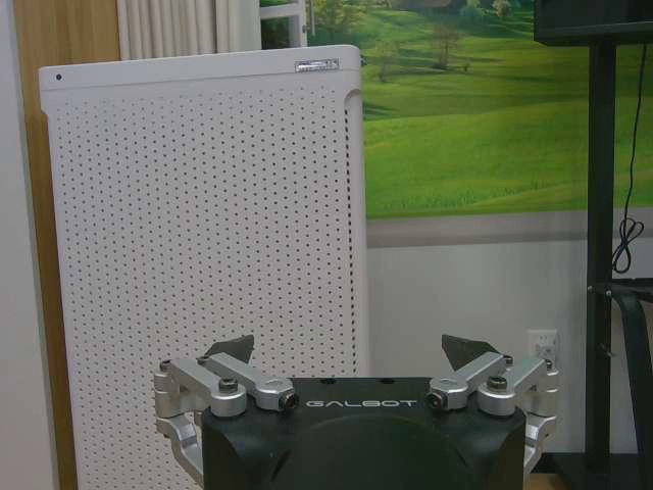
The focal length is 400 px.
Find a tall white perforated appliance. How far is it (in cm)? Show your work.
Pixel: (204, 255)
Opposite edges: (62, 282), (366, 259)
Span in the image = sqrt((366 - 62)**2 + (282 - 259)**2) = 305 px
True span ~ 55.2 cm
Depth = focal length * true span / span in the image = 400 * 55.2 / 305 = 72.4 cm
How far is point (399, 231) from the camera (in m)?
1.192
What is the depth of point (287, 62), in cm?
65.4
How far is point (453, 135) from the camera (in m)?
1.152
